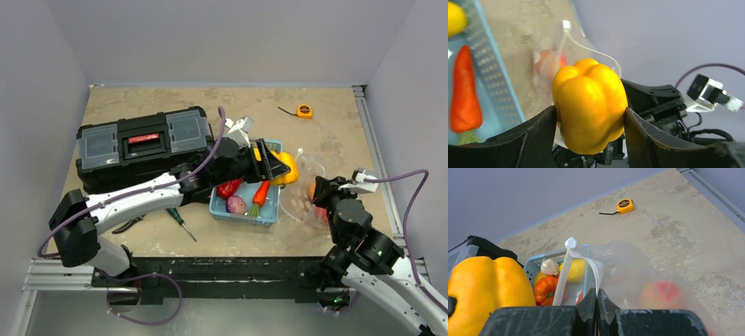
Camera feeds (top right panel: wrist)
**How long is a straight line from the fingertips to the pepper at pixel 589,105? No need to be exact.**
4 centimeters

